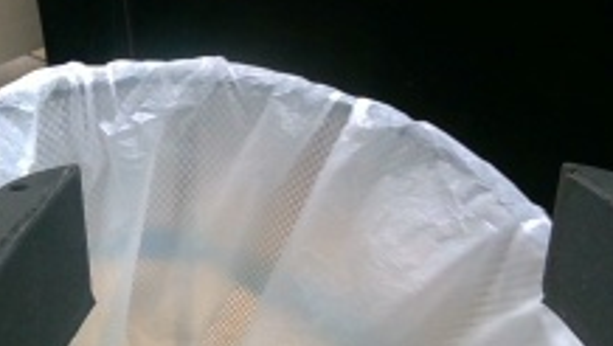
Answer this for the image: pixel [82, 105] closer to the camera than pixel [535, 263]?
no
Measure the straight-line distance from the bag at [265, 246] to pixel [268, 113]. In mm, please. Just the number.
64
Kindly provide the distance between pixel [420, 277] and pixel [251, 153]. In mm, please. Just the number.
89
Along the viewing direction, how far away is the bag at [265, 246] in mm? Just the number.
287
